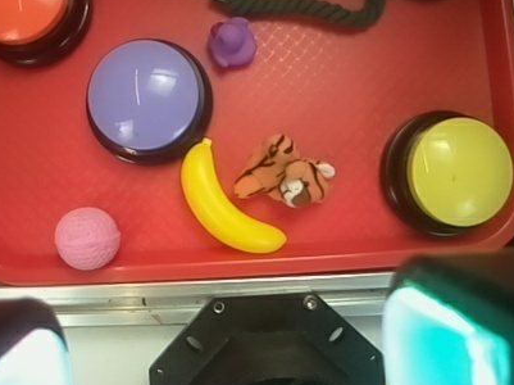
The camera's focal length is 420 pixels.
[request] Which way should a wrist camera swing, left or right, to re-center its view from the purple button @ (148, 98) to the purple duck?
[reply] right
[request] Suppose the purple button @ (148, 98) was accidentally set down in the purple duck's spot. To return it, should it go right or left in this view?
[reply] left
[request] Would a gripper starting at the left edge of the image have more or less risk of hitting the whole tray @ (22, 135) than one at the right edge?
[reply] more
